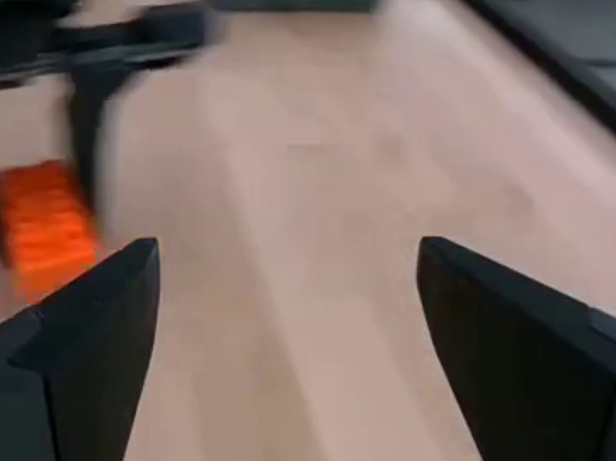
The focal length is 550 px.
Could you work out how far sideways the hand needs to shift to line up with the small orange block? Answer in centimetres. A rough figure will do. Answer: Estimate: 8 cm left.
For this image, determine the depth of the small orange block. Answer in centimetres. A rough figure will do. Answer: Around 22 cm.
